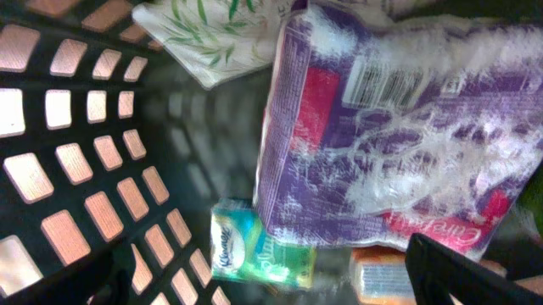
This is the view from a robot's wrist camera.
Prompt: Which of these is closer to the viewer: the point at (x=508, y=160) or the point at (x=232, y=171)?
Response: The point at (x=508, y=160).

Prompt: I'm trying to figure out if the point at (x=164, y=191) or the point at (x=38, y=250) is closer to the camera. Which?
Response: The point at (x=38, y=250).

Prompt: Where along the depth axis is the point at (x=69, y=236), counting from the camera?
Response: 5.3 in.

